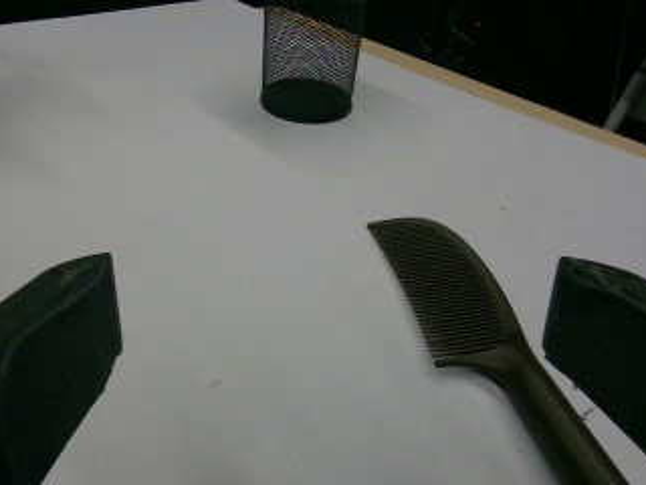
- Need depth of the spot at (73, 287) from the camera. [cm] Answer in JSON.
- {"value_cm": 6.8}
- Please tell me the depth of the spot at (317, 227) as seen from the camera. [cm] Answer in JSON.
- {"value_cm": 26.7}
- Give me the depth of the spot at (594, 188). [cm] Answer in JSON.
- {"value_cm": 33.1}
- Estimate depth: the spot at (229, 93). [cm] Answer in JSON.
- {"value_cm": 40.2}
- Find the distance between the spot at (594, 188) and the spot at (404, 184). [cm] Answer in JSON.
- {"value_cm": 14.1}
